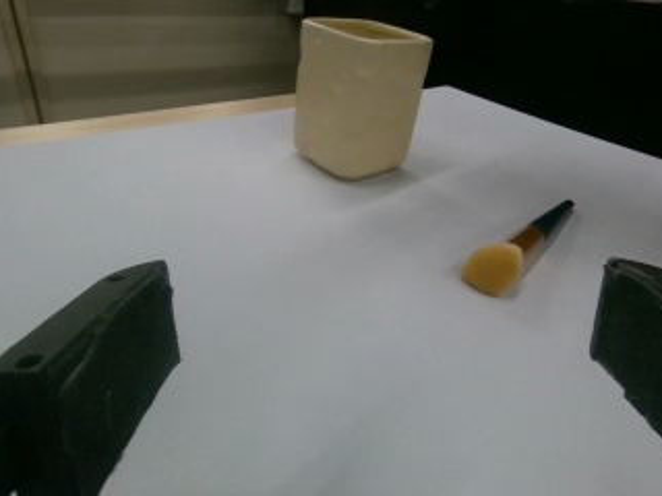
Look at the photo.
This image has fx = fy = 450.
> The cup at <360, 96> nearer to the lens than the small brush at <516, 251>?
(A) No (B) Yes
A
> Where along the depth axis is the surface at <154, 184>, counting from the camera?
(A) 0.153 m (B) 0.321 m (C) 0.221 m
B
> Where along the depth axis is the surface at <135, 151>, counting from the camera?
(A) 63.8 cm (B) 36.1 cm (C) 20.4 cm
B
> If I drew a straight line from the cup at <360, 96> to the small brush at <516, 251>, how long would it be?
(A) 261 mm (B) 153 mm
B
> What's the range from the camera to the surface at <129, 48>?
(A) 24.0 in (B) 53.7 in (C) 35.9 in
B
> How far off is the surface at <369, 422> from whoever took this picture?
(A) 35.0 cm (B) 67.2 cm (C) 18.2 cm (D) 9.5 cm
C
